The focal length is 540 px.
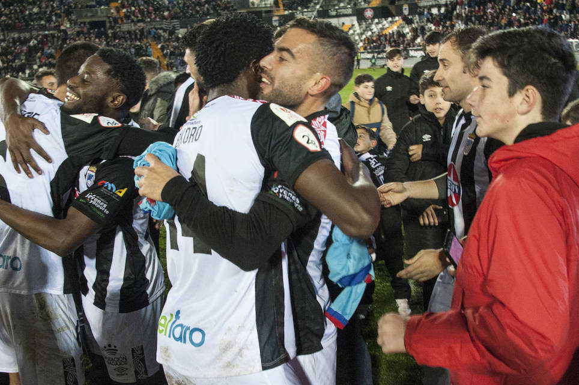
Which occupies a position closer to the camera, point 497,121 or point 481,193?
point 497,121

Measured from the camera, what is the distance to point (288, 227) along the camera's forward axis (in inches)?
72.9

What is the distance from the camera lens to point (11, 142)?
8.69ft

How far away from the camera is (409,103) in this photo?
890 cm

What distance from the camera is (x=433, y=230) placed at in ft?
17.1

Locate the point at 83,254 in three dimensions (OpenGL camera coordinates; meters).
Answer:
(-1.08, -0.33, -2.87)

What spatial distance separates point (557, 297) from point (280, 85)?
1.44m

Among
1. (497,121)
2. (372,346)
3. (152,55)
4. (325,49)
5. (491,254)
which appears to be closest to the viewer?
(491,254)

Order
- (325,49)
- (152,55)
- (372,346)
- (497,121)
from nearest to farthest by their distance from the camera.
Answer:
1. (497,121)
2. (325,49)
3. (372,346)
4. (152,55)

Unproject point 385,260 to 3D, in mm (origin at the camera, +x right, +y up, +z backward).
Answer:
(1044, -747, -5878)

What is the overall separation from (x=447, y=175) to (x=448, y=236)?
81 centimetres

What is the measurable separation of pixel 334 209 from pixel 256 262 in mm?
322

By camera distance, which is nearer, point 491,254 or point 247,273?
point 491,254

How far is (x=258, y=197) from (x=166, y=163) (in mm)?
357

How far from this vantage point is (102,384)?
131 inches

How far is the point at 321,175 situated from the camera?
1.81 meters

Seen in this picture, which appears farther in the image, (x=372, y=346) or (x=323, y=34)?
(x=372, y=346)

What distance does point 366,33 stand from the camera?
44198mm

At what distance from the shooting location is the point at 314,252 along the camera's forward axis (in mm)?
2339

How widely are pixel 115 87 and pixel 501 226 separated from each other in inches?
82.0

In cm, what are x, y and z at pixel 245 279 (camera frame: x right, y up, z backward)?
(-16, -31, -195)

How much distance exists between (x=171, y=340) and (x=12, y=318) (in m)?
1.21

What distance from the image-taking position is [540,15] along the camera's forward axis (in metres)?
32.9
